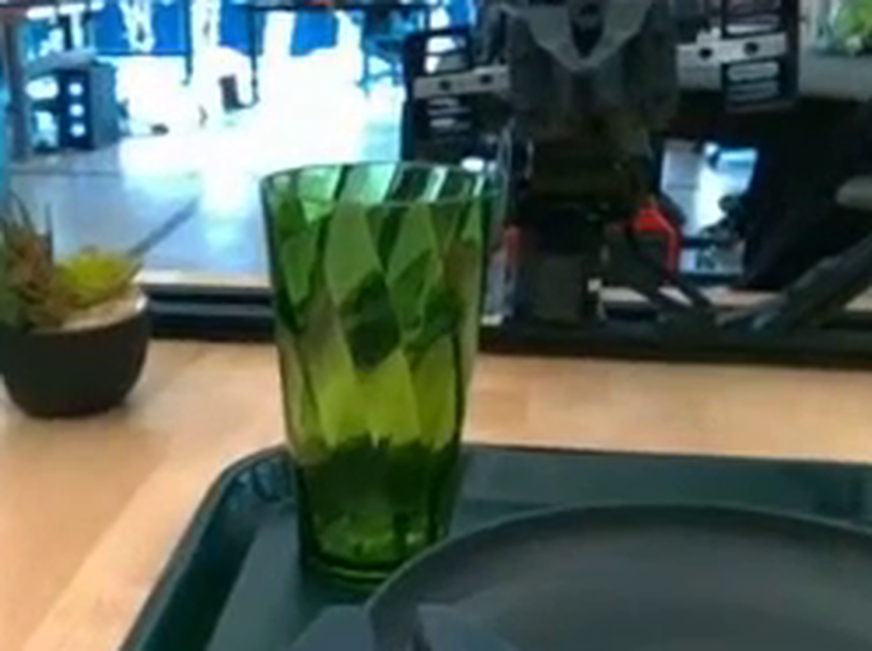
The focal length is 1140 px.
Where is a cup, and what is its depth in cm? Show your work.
Location: (372, 225)
Endpoints: (281, 374), (471, 374)
Size in pixels = 471 - 281 = 190 px
Real size ≈ 7.4 cm
Distance = focal length × real size / size in pixels = 1140 × 7.4 / 190 = 44.4 cm
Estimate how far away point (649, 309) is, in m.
0.758
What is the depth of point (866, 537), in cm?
41.8
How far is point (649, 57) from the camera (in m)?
0.529
